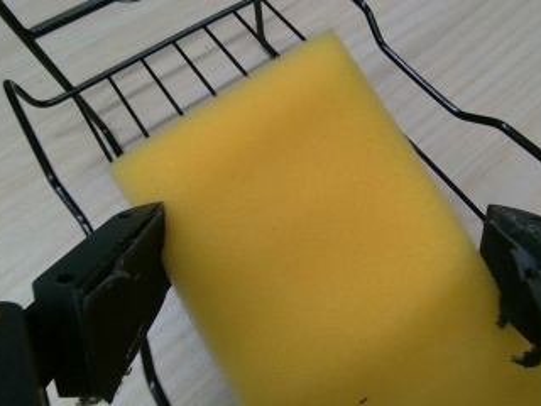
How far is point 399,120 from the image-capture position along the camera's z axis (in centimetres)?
19.4

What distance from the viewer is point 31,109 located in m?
0.217

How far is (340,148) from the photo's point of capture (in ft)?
0.330

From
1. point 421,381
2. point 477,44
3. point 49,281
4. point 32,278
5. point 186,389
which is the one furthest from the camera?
point 477,44

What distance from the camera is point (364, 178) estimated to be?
98 millimetres

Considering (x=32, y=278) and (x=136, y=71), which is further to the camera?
(x=136, y=71)

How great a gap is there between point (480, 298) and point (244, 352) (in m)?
0.061

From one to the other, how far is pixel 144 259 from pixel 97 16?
8.81 inches

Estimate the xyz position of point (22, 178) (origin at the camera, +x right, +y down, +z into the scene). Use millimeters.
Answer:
(-130, -13, 200)

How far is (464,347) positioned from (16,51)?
0.284 metres

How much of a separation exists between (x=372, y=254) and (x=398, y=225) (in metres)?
0.010

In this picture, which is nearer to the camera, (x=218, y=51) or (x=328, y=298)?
(x=328, y=298)

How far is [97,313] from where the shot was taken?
0.065 metres

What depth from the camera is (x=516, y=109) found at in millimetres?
191

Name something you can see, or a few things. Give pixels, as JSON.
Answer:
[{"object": "black wire rack", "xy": [87, 102]}]

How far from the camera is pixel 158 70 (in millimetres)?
221

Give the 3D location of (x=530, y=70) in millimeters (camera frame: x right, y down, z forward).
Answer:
(149, -76, 200)

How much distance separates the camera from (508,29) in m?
0.212
